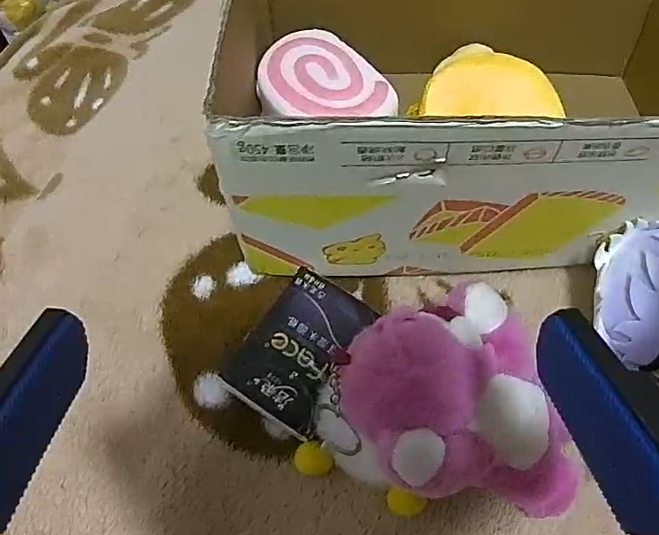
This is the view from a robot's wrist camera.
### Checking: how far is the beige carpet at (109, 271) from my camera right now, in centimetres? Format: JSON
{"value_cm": 27.0}

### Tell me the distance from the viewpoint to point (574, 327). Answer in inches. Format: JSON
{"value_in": 4.0}

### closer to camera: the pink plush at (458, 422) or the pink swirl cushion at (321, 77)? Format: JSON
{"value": "pink plush"}

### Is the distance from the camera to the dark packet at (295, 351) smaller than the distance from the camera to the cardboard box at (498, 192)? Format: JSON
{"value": false}

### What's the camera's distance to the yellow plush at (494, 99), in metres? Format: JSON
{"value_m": 0.252}

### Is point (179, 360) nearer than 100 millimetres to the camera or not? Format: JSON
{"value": false}

